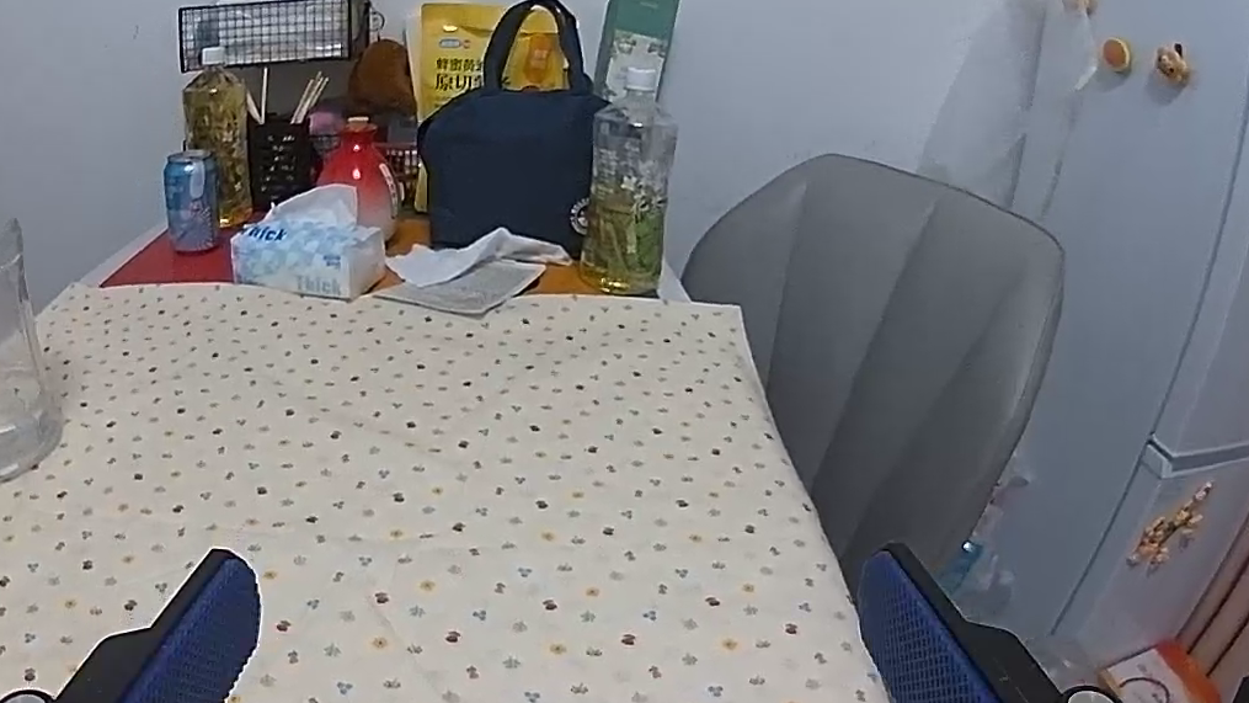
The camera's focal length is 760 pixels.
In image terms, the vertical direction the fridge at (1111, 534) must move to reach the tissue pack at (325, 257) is up.
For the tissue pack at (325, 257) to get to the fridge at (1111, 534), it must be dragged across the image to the right.
